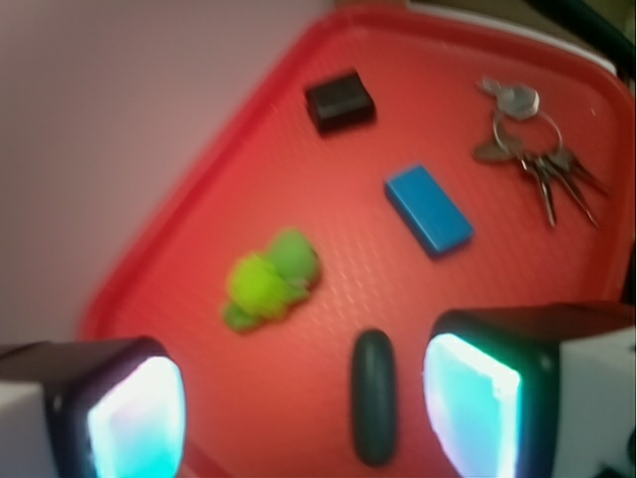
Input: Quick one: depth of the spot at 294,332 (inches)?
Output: About 8.5 in from the camera.
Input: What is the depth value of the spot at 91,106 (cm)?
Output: That's 20.6 cm.
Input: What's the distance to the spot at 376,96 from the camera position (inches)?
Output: Maybe 11.0 in.
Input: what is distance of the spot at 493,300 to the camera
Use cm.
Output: 20.0 cm or so.
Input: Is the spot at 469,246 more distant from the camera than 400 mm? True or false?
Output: False.
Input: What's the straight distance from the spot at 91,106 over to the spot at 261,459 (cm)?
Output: Best guess: 24.8 cm.
